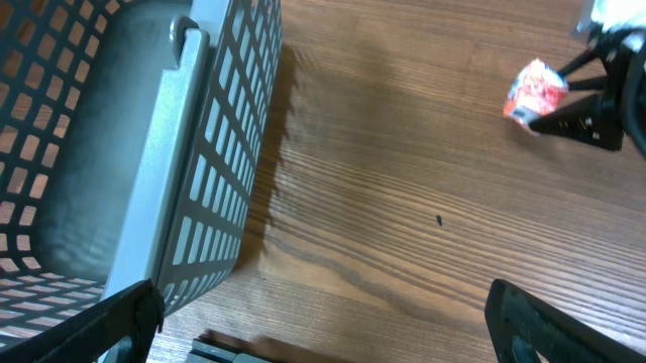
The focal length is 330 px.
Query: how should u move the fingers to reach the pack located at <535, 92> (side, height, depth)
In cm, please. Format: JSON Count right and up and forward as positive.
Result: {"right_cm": 23.1, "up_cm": 0.5, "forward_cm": 29.0}
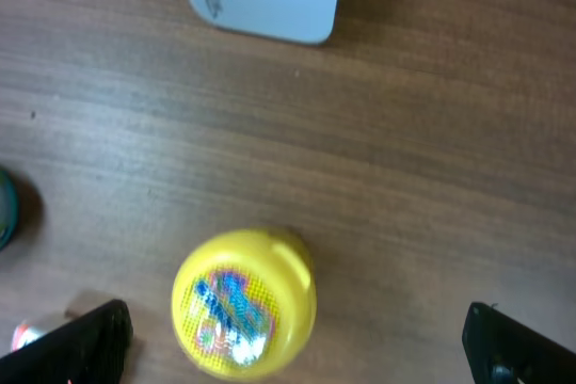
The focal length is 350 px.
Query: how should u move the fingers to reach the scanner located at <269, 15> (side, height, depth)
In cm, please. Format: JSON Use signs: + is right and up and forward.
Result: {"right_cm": -1.7, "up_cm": 8.1, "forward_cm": 15.0}
